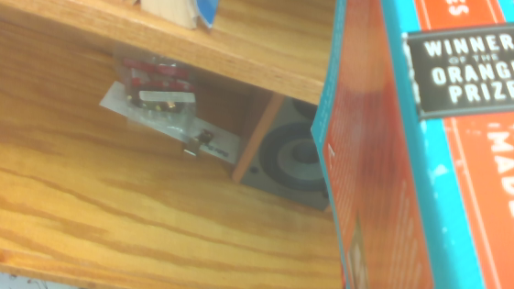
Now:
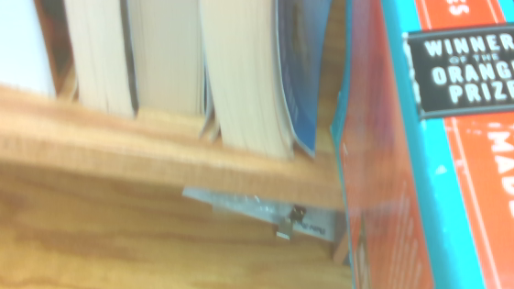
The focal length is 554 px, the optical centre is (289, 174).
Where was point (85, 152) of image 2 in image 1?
out of view
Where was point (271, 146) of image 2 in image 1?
[178, 15]
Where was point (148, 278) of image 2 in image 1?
[61, 169]
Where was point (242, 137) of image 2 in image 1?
[156, 4]
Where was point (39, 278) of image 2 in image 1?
out of view
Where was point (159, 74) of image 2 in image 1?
out of view
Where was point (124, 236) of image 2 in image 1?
[41, 130]
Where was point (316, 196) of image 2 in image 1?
[209, 61]
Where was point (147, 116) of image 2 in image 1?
out of view
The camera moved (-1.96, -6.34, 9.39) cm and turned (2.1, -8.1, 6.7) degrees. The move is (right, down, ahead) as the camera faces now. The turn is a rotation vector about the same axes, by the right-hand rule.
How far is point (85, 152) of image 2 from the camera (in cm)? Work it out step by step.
Same point in image 1: out of view, so can't triangulate
Depth: about 23.6 cm
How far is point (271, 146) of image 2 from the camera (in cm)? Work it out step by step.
Same point in image 1: (178, 15)
Lens distortion: small
Without the rotation = (178, 15) rotated by (-2.1, 8.1, -6.7) degrees = (242, 49)
Disparity in y = 49 - 146 = -97 px
Pixels from centre = 49 - 174 = -125 px
Depth = (focal length * move down - pixels from centre * move ahead) / disparity = (554 * (-6.34) - (-125) * 9.39) / (-97) = (-3512.36 - (-1173.75)) / (-97) = -2338.61 / (-97) = 24.1 cm
